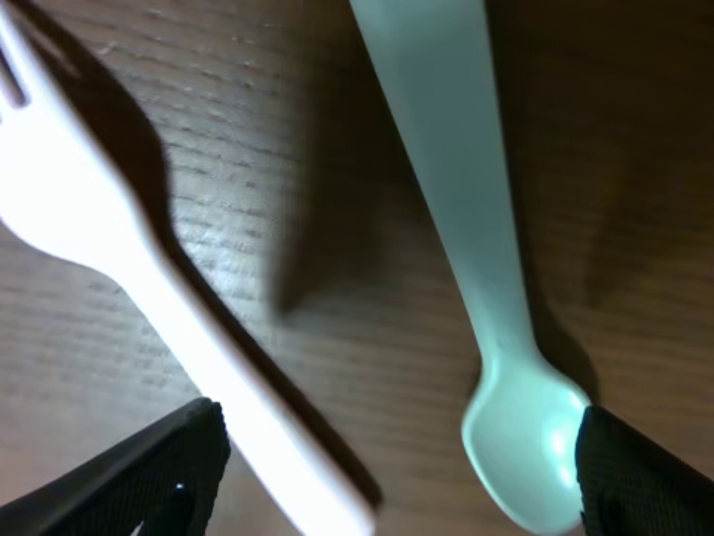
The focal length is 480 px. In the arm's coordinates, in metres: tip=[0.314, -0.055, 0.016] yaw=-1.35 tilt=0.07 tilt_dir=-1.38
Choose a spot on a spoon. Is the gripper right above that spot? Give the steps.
Spoon: pixel (423, 34)
Going straight down, the gripper lands at: (386, 359)
Gap right in the picture ≈ 0.006 m
Gap up in the picture ≈ 0.073 m
Picture right, in the arm's axes = (cos(yaw), sin(yaw)) = (cos(-1.35), sin(-1.35)) = (0.219, -0.976)
Picture up, in the arm's axes = (-sin(yaw), cos(yaw)) = (0.976, 0.219)
Move = gap right * picture right + gap up * picture up = 0.006 * (0.219, -0.976) + 0.073 * (0.976, 0.219) = (0.073, 0.010) m
Target = tip + move = (0.314, -0.055) + (0.073, 0.010) = (0.387, -0.045) m
Length of the move = sqrt(0.073^2 + 0.010^2) = 0.074 m
Lined up (within 0.02 m)? 0.074 >= 0.02, so no
